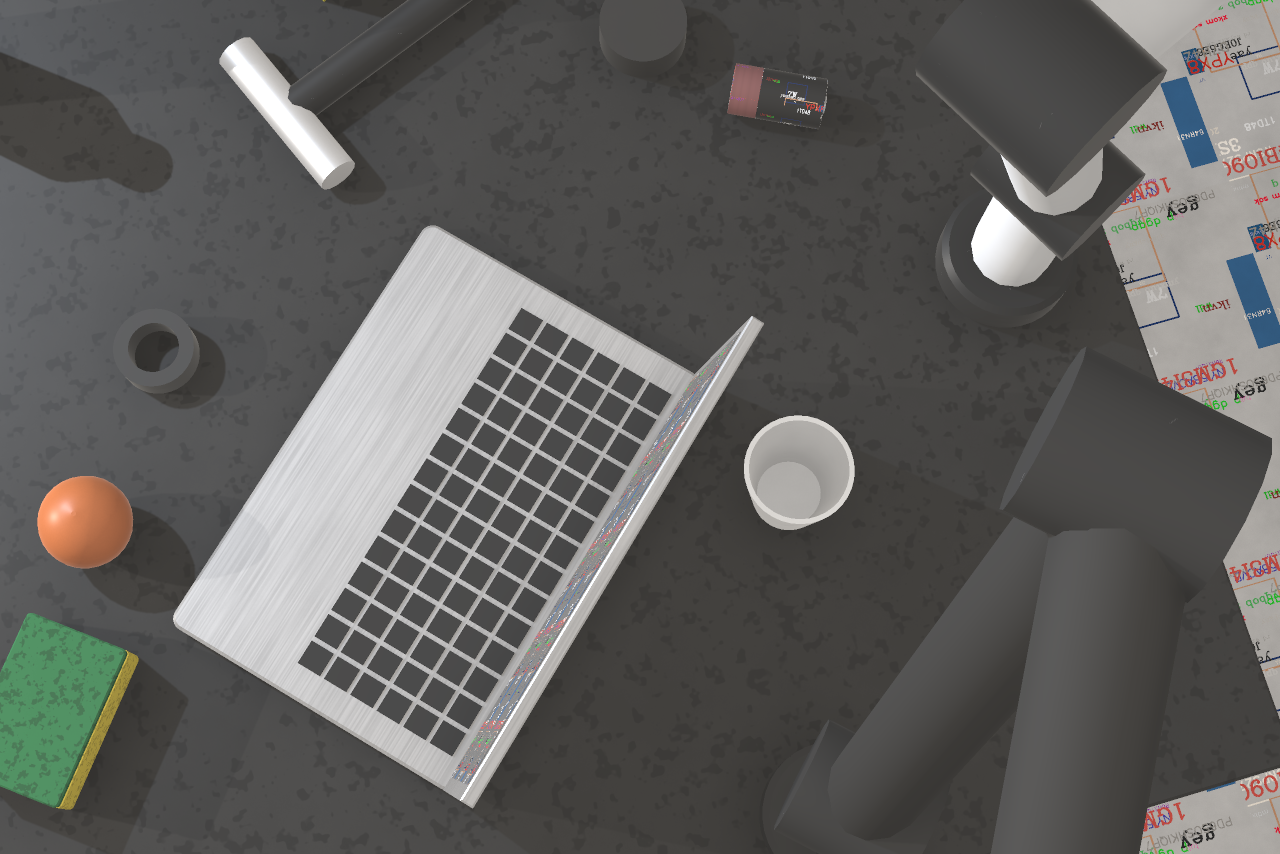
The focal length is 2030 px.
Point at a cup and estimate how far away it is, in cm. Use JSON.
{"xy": [798, 471], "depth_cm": 128.0}
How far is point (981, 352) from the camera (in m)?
1.30
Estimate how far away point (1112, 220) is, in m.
2.25
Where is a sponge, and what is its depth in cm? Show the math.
Pixel: (57, 708)
Edges: (14, 791), (84, 633)
Span in the image = sqrt((84 - 14)**2 + (791 - 633)**2) = 173 px
Real span ~ 10.0 cm
Distance from the camera = focal length * real span / span in the image = 2030 * 10.0 / 173 = 117.3 cm
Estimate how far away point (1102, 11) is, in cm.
78.9
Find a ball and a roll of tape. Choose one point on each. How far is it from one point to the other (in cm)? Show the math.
Ball: at (85, 522), depth ~ 121.4 cm
Roll of tape: at (142, 329), depth ~ 128.5 cm
Difference across the image ~ 12.0 cm
Depth difference = 128.5 - 121.4 = 7.1 cm
Straight-line distance = sqrt(difference across the image**2 + depth difference**2) = sqrt(12.0**2 + 7.1**2) = 13.9 cm
